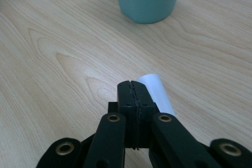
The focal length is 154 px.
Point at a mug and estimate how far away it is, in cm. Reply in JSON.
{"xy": [147, 10], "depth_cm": 17.5}
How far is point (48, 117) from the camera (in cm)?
15.4
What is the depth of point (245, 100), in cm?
13.7
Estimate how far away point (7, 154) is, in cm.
14.3
